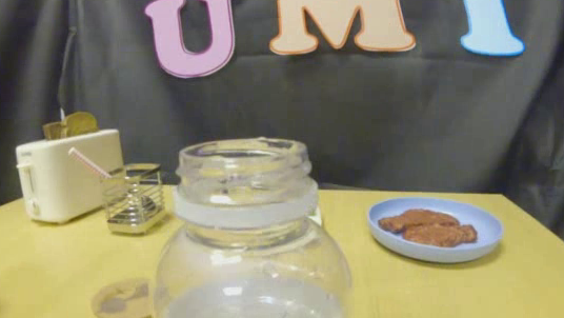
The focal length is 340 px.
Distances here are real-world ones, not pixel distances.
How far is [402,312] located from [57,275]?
0.404m

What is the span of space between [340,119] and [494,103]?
0.372m

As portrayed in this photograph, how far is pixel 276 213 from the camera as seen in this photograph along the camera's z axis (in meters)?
0.087

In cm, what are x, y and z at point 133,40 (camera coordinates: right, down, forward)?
(-47.7, -46.7, 101.0)

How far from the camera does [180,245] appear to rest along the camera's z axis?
0.304ft

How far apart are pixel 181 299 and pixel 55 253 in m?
0.461

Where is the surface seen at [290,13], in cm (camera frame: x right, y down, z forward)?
(2.7, -42.6, 80.3)

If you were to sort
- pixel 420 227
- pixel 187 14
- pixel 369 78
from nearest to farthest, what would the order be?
pixel 420 227
pixel 369 78
pixel 187 14

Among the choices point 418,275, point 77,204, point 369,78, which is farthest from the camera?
point 369,78

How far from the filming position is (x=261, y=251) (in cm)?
8.8

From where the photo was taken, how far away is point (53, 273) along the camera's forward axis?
1.147 feet

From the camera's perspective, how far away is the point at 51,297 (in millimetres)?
294

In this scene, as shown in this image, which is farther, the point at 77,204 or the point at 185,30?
the point at 185,30

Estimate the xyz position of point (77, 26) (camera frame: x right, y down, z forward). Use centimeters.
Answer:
(-79.1, -64.6, 111.5)

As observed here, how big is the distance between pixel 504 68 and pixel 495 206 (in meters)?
0.393

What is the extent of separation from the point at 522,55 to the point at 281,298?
2.809 feet

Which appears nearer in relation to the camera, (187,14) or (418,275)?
(418,275)

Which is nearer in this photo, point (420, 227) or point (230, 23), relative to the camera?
point (420, 227)

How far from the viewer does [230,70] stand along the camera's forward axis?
889mm

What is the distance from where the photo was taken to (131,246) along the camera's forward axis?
16.46 inches

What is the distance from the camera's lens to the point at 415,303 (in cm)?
28.0

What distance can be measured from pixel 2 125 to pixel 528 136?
155.9cm

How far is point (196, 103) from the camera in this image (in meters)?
0.948
